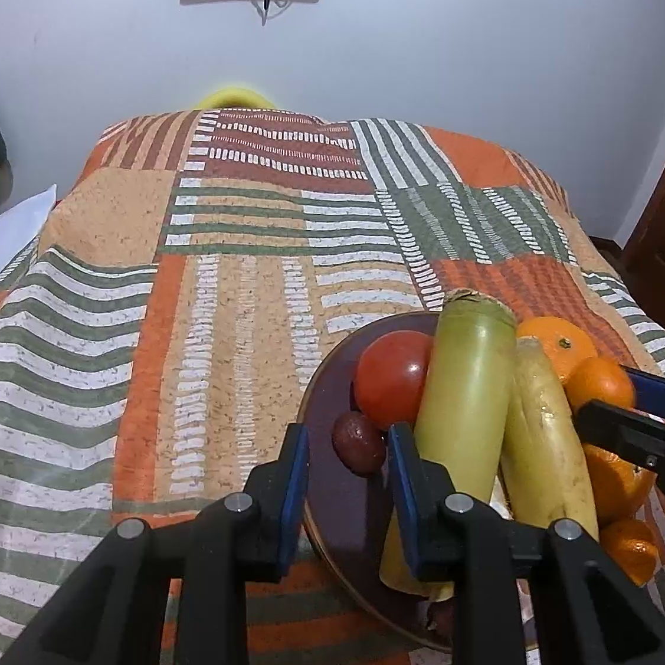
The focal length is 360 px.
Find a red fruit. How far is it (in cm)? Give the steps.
Location: (394, 362)
Opposite edges: (379, 427), (399, 330)
Size in pixels = sqrt((399 - 379)^2 + (427 - 330)^2) = 99 px
True size: about 4.3 cm
Distance = focal length * true size / size in pixels = 360 * 4.3 / 99 = 15.6 cm
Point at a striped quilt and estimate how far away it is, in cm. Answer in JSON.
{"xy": [144, 351], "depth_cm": 17.9}
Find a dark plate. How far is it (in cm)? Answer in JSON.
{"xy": [348, 511], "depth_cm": 13.2}
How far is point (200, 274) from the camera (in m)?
0.240
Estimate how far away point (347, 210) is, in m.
0.330
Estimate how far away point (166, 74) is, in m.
0.774
